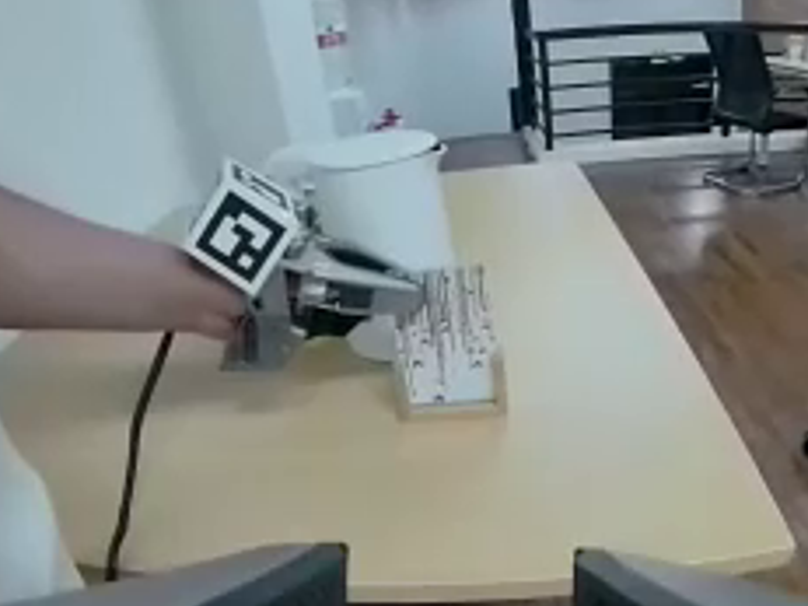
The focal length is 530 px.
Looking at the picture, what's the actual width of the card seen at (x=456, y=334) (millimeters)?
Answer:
Approx. 86 millimeters
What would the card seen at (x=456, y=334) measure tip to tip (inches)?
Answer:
Approx. 5.1 inches
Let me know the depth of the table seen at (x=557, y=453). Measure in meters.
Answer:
Approx. 0.423 meters
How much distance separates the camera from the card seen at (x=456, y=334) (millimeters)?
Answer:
Approx. 460 millimeters
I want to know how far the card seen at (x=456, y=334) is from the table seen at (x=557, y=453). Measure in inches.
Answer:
Approx. 5.2 inches
